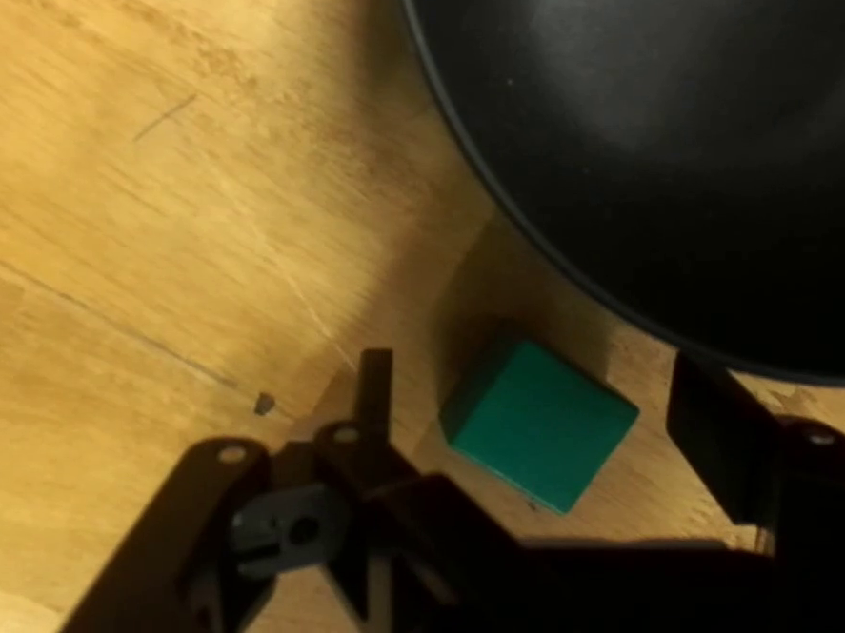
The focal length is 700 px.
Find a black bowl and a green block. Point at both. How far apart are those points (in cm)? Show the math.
Black bowl: pixel (702, 139), depth ≈ 17.0 cm
Green block: pixel (544, 428), depth ≈ 16.5 cm
Offset in the image plane ≈ 8.0 cm
Depth offset = 17.0 - 16.5 = 0.5 cm
Straight-line distance = √(offset in the image plane² + depth offset²) = √(8.0² + 0.5²) = 8.0 cm
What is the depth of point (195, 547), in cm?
9.2
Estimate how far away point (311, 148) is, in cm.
17.3
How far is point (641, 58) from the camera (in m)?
0.165
